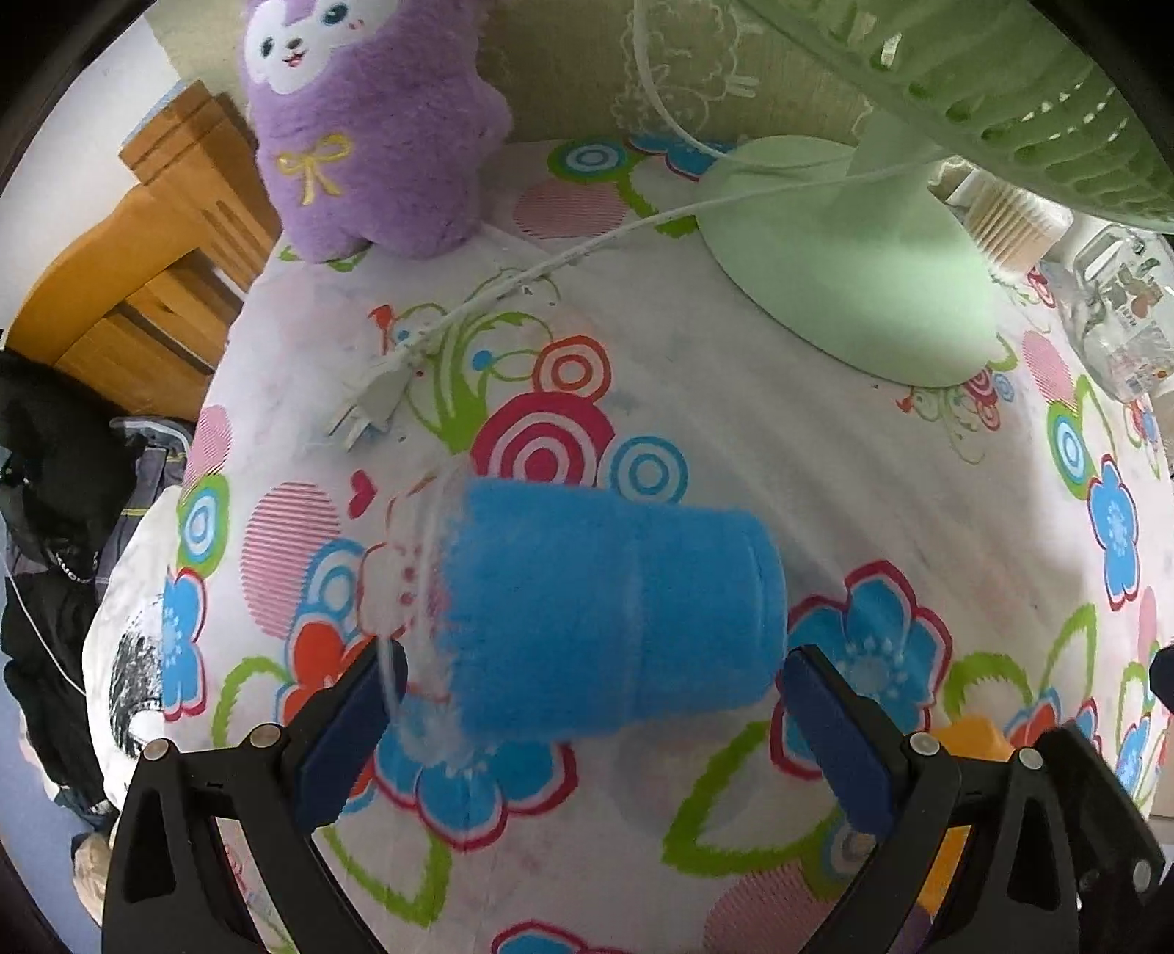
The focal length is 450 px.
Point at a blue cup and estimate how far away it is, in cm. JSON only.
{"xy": [593, 610], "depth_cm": 8.1}
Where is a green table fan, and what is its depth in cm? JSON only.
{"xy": [870, 269], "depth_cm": 14.4}
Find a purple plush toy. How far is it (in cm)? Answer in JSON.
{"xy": [365, 177], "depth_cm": 13.3}
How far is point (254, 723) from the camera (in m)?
0.137
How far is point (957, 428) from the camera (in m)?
0.146
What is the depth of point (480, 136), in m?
0.140
